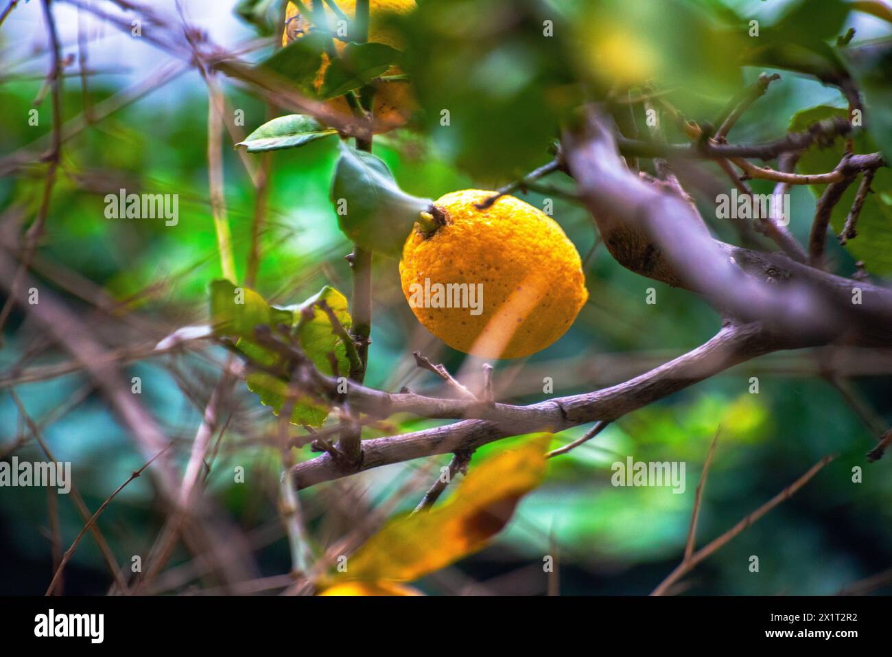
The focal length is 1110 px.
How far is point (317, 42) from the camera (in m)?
0.400
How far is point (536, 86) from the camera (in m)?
0.284
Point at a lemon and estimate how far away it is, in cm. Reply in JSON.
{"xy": [493, 275], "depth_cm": 47.2}
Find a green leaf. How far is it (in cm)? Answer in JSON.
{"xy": [267, 359], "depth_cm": 47.8}
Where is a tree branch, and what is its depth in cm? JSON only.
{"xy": [532, 413], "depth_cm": 48.0}
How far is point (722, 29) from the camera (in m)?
0.274
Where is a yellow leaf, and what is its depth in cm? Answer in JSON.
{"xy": [453, 520], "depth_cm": 36.1}
